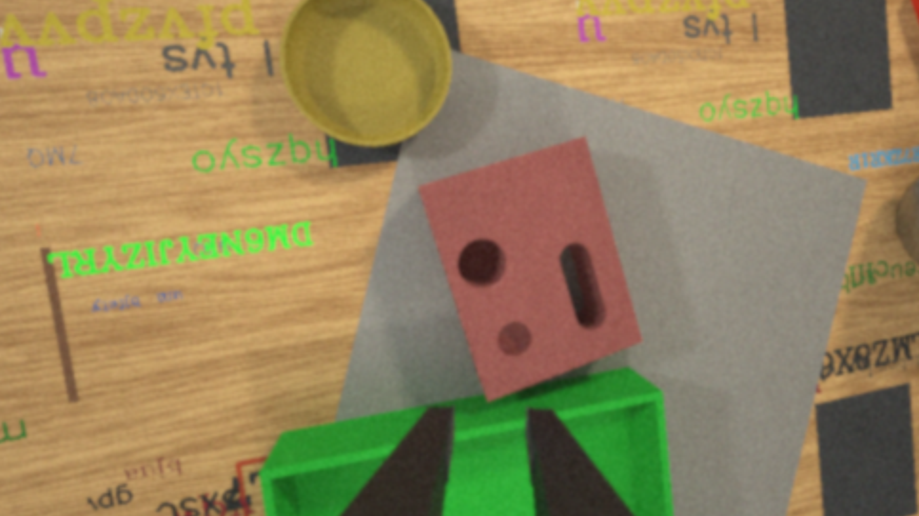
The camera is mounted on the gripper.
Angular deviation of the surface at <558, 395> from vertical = 0 deg
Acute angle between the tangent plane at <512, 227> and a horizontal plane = 0 deg
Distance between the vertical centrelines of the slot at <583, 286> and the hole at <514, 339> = 1.6 inches
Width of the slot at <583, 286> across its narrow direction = 0.6 inches
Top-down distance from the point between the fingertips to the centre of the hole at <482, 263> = 1.1 inches
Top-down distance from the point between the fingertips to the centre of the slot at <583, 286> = 2.4 inches
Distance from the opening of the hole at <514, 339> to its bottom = 0.2 inches
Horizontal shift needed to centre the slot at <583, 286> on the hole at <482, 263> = 1.9 inches
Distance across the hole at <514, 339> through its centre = 0.6 inches
